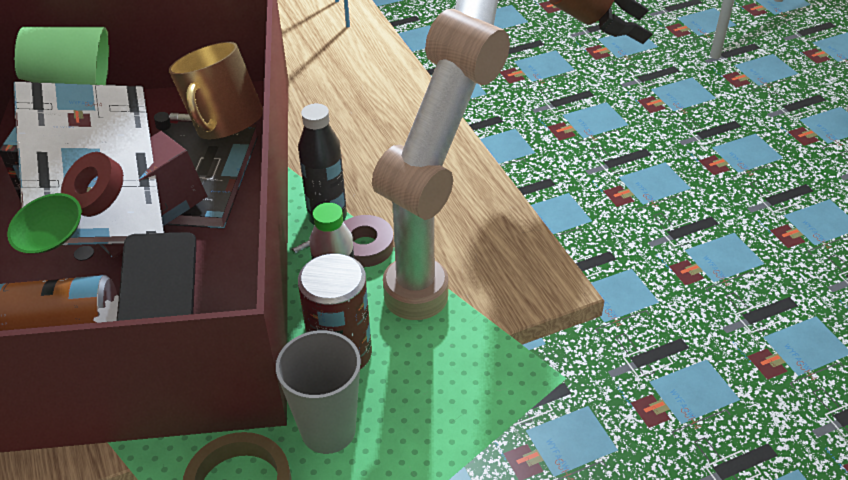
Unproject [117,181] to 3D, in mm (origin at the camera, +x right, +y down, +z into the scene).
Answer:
(-319, -61, 959)

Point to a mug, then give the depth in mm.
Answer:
(216, 90), 1137 mm

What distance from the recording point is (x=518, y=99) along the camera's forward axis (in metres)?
2.360

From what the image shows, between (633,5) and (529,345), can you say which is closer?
(633,5)

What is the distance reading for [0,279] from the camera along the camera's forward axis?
41.61 inches

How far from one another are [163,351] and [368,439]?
0.717 feet

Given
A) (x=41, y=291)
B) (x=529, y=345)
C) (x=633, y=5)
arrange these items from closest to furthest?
(x=41, y=291)
(x=633, y=5)
(x=529, y=345)

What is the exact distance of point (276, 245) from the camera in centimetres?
95.7

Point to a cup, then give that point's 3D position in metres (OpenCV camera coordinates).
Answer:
[62, 55], at (-0.439, -0.224, 1.118)

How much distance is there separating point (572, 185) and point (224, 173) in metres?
1.134

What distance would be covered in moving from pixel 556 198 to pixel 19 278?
1.293 m

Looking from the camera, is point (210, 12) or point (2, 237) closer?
point (2, 237)

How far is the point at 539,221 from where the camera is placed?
1.117 metres

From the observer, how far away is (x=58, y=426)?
87.6 cm

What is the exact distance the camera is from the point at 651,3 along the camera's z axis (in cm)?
268.4

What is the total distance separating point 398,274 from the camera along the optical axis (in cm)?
98.9

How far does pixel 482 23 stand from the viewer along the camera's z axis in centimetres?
85.6

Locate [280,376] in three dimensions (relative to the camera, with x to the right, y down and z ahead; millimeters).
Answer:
(-128, 122, 823)

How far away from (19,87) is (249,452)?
0.495 m
